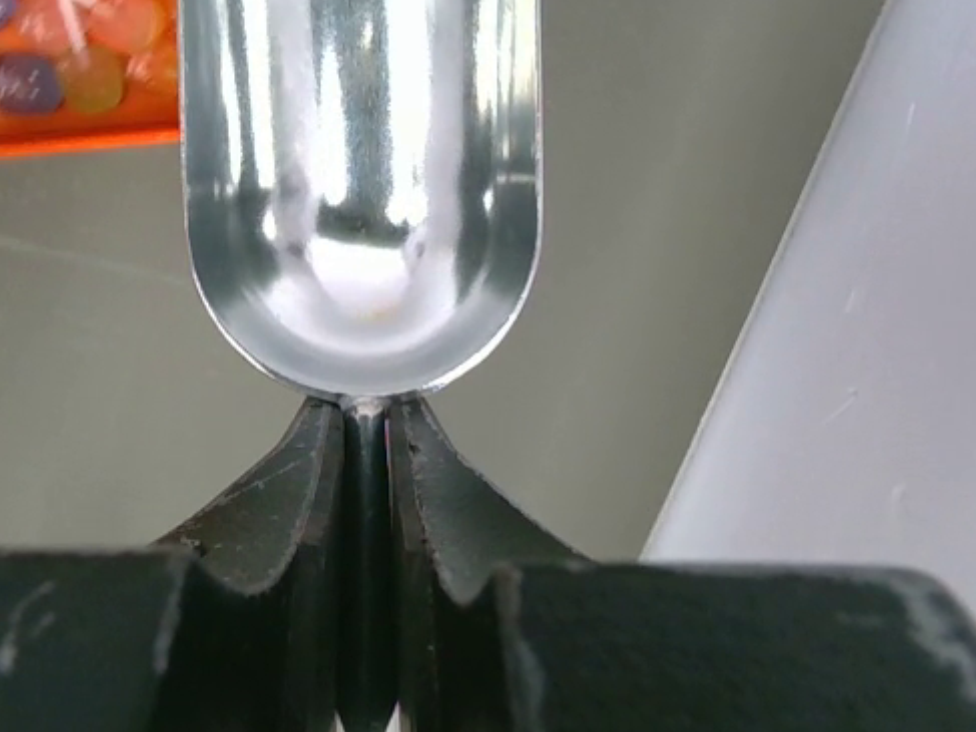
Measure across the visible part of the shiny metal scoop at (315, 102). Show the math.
Real size ≈ 5.7 cm
Opposite edges: (183, 102), (538, 102)
Apparent size = 538 − 183 = 355 px
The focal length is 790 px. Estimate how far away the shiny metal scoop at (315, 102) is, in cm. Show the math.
Distance = focal length × real size ÷ apparent size = 790 × 5.7 ÷ 355 = 12.7 cm
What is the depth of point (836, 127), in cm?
35.3
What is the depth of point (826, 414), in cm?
35.8
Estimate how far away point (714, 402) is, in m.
0.39
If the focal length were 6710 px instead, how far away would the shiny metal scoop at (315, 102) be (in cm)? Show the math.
Distance = focal length × real size ÷ apparent size = 6710 × 5.7 ÷ 355 = 107.7 cm
